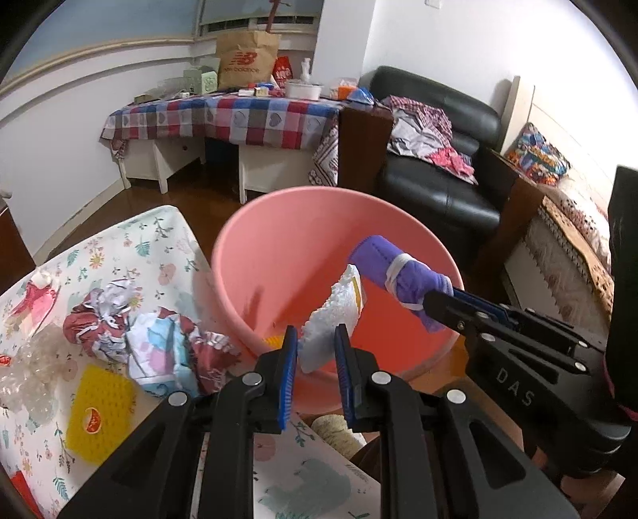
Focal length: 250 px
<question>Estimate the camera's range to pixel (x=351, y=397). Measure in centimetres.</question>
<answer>7.4 centimetres</answer>
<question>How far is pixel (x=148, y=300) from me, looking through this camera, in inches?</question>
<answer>7.2 inches</answer>
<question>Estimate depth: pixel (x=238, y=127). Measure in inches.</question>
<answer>32.4 inches</answer>
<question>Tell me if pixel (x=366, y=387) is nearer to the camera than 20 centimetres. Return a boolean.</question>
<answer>true</answer>
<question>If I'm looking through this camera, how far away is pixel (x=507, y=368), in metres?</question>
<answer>0.061 metres</answer>
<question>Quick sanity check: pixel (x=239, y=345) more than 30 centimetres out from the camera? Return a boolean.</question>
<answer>false</answer>
